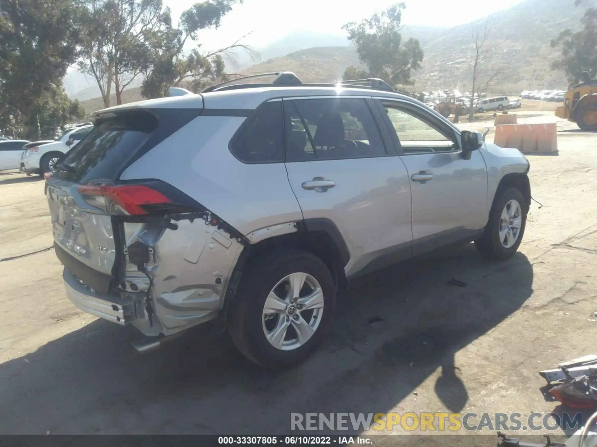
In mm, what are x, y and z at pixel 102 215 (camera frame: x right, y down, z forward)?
(-1201, -49, 3076)

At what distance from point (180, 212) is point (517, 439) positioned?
232 centimetres

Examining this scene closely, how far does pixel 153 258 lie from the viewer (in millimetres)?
2941

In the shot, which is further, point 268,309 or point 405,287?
point 405,287

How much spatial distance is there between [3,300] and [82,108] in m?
31.2

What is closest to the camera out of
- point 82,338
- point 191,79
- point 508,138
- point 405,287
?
point 82,338

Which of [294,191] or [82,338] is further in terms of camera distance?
[82,338]

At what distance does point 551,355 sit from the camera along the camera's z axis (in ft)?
11.9

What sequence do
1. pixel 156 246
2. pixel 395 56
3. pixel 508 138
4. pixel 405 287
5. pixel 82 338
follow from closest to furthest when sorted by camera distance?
pixel 156 246
pixel 82 338
pixel 405 287
pixel 508 138
pixel 395 56

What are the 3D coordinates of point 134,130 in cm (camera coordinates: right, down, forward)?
(-107, -61, 329)

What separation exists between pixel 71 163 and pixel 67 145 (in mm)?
15379

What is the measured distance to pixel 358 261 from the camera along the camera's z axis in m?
3.98

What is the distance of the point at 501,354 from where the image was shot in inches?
146

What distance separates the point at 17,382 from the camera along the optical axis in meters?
3.62

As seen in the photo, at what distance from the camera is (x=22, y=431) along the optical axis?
3.07 metres

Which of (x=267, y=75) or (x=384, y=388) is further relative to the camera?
(x=267, y=75)

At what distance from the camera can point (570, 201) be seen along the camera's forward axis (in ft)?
26.7

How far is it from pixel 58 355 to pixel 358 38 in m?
48.1

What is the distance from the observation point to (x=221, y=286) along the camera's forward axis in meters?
3.20

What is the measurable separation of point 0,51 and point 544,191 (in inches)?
1083

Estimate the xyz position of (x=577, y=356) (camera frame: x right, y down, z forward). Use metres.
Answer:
(1.99, 0.95, 3.59)

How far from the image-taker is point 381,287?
5.06 meters

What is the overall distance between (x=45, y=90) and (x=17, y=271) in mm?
26775
